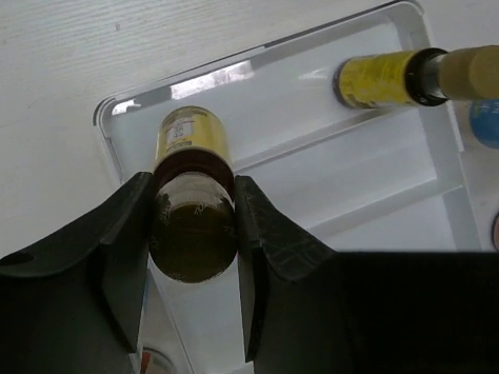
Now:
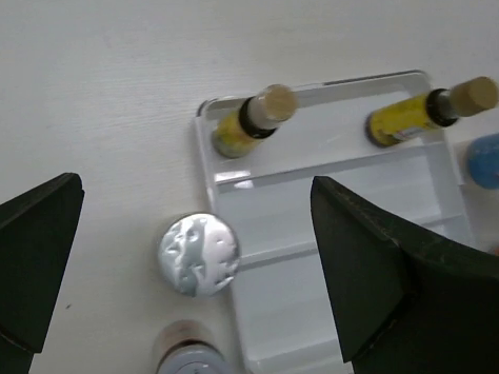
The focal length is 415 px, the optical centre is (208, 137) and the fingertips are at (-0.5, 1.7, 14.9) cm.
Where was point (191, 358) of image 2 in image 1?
out of view
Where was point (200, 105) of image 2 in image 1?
[100, 107]
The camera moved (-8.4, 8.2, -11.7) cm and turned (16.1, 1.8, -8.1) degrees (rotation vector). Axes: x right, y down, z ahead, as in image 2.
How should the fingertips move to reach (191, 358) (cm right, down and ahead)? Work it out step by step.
Same point in image 1: out of view, so can't triangulate
Depth ≈ 31.9 cm
Right of the camera = (x - centre x) * depth / focal length = (191 - 208) * 31.9 / 415 = -1.3 cm
Down from the camera = (y - centre y) * depth / focal length = (358 - 137) * 31.9 / 415 = 17.0 cm
From the fingertips = (right, down, depth) - fingertips = (-1.3, 17.0, 31.9) - (-0.5, 1.7, 14.9) = (-0.8, 15.3, 17.0) cm
Between the fingers? no
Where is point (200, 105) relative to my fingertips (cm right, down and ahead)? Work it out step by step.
Same point in image 1: (100, 107)
Lens distortion: small
With the camera's turn undone = (100, 107) rotated by (-16.1, -1.8, 8.1) degrees = (81, 208)
Shift in x = 81 - 200 = -119 px
Pixels from centre = 81 - 208 = -127 px
Depth = (focal length * move right - pixels from centre * move ahead) / shift = (415 * (-8.4) - (-127) * (-11.7)) / (-119) = (-3486 - 1485.9) / (-119) = -4971.9 / (-119) = 41.8 cm
Right of the camera = (x - centre x) * depth / focal length = (200 - 208) * 41.8 / 415 = -0.8 cm
Down from the camera = (y - centre y) * depth / focal length = (105 - 137) * 41.8 / 415 = -3.2 cm
From the fingertips = (right, down, depth) - fingertips = (-0.8, -3.2, 41.8) - (-0.5, 1.7, 14.9) = (-0.3, -4.9, 26.9) cm
Between the fingers? no
